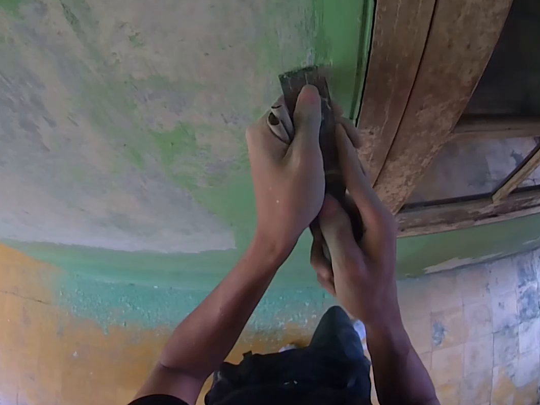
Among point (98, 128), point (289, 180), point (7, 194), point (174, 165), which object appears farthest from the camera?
point (7, 194)

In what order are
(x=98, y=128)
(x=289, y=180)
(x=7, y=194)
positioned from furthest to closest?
1. (x=7, y=194)
2. (x=98, y=128)
3. (x=289, y=180)

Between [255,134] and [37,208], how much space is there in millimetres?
575

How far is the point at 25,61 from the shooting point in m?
0.193

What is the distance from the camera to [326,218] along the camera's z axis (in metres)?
0.244

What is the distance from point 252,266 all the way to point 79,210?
1.477ft

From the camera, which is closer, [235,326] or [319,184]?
[319,184]

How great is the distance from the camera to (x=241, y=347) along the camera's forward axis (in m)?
1.370

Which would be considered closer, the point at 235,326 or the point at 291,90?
the point at 291,90

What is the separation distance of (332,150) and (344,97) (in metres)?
0.061

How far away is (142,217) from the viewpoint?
552 mm

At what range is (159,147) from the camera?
1.106 ft

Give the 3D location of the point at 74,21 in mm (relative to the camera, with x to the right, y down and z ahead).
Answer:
(-143, -132, 169)

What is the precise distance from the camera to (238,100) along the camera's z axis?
0.272 meters

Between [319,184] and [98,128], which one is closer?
[319,184]

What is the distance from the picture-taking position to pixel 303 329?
142.2cm

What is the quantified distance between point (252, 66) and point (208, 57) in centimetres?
3.6

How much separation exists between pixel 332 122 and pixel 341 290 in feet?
0.441

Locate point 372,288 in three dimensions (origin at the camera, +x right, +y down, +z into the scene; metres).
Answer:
(0.080, 0.067, 0.228)

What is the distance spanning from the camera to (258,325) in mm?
1428

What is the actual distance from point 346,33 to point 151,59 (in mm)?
154

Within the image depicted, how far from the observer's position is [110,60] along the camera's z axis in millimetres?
212

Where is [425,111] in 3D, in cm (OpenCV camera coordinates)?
(16.9, -9.0, 29.4)
